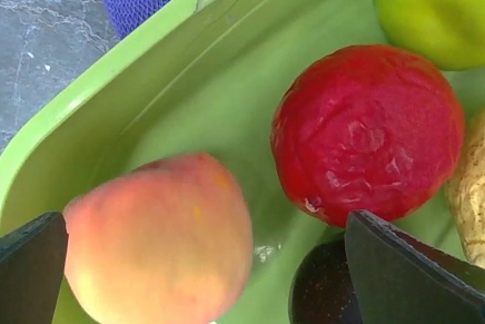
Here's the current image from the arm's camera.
Sweeping left in the camera image, does the gripper travel away from or toward the dark plum?
[a] away from
[b] toward
Answer:
[a]
Which image direction, left or right, takes a centred tool toward the dark plum?
[a] left
[b] right
Answer:
[b]
A scan reads the image's pixels row by row starting from the bottom. Which does it reach first, the peach-orange fruit at (158, 247) or the dark plum?
[a] the dark plum
[b] the peach-orange fruit
Answer:
[a]
If a printed copy of the photo were rotated by 180 degrees twice, where would the red fruit at (367, 133) be, left or right?
[a] left
[b] right
Answer:
[b]
If you numbered the peach-orange fruit at (158, 247) and the red fruit at (367, 133) from right to left, which would get number 1: the red fruit at (367, 133) or the peach-orange fruit at (158, 247)?
[a] the peach-orange fruit
[b] the red fruit
Answer:
[b]
